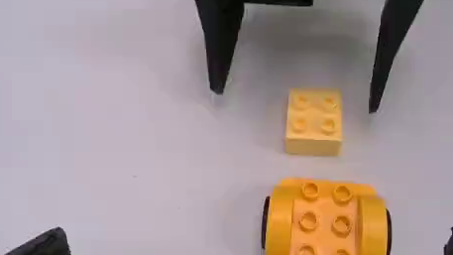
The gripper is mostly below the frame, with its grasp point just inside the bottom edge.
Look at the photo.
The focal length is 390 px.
Is the gripper pointing at the yellow studded block seen at (x=314, y=109) tightly enough, meaning within 2cm?
a) Yes
b) No
b) No
Along the tool's pointing axis, how far past the tip is the yellow studded block seen at (x=314, y=109)?
a) 6.5cm
b) 13.7cm
b) 13.7cm
